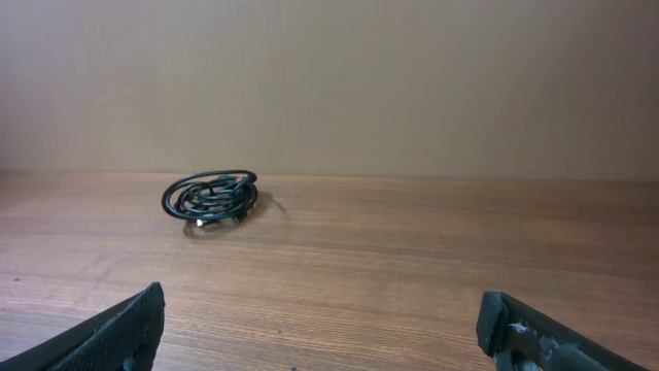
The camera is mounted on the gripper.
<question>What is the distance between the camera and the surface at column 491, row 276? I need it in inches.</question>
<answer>14.5</answer>
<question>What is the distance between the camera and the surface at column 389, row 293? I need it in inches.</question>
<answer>13.9</answer>
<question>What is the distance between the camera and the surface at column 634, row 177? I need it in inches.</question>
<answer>21.7</answer>
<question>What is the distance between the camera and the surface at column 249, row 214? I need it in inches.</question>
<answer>20.8</answer>
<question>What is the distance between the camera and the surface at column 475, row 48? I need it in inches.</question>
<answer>20.3</answer>
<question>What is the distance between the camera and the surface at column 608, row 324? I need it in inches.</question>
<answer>11.9</answer>
